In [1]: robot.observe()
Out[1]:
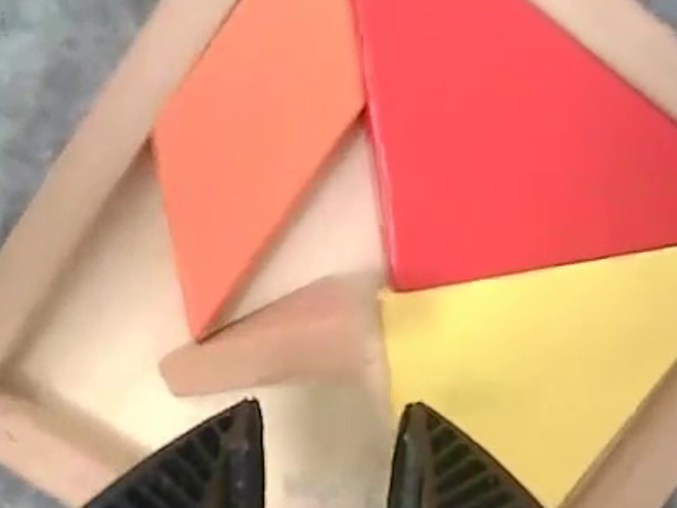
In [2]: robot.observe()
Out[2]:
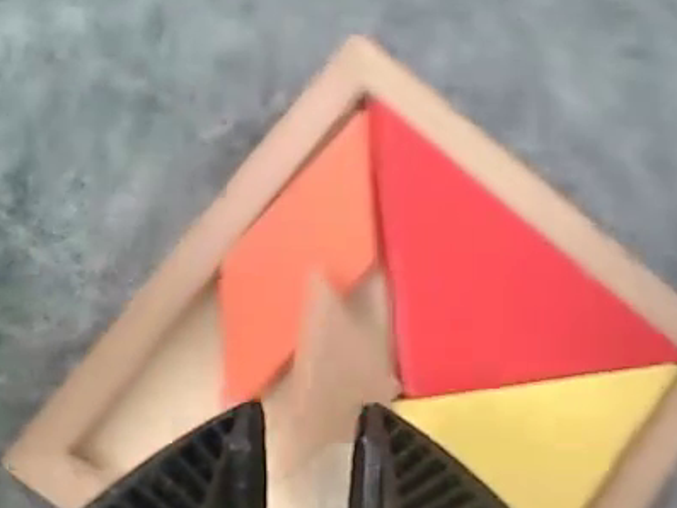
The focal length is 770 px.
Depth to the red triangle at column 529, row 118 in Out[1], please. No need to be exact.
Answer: approximately 13 cm
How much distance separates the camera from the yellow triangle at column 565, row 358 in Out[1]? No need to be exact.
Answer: approximately 14 cm
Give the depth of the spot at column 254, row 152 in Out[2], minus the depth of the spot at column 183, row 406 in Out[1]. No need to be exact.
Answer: 4 cm
